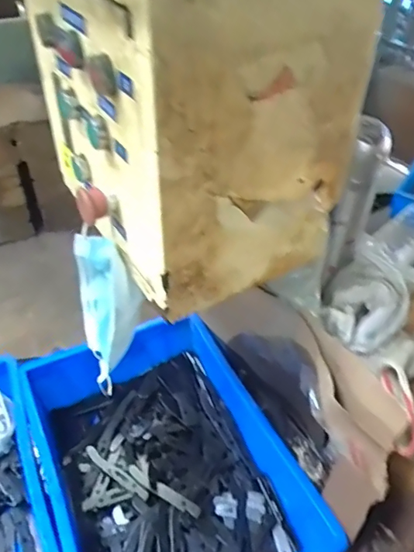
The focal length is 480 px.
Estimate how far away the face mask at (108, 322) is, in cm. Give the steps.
Edge pixels: (84, 227), (108, 396)
Actual size: about 19.1 cm
Size in the image = sqrt((108 - 84)^2 + (396 - 227)^2) = 171 px
Distance = focal length * actual size / size in the image = 480 * 19.1 / 171 = 53.6 cm
